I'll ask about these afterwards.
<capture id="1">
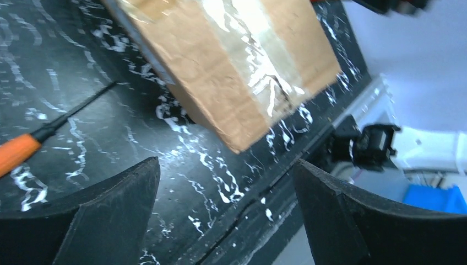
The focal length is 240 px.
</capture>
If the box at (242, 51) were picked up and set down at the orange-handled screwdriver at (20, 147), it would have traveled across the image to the left.
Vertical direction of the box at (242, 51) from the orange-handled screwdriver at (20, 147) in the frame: up
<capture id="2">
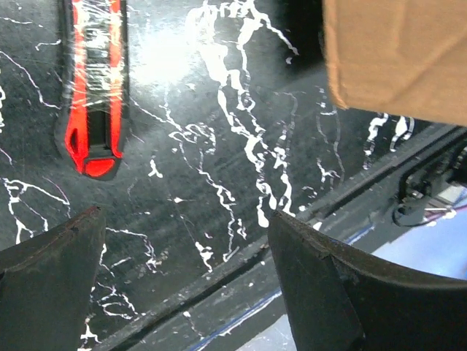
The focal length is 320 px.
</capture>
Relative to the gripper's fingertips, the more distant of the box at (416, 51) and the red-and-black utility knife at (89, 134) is the box.
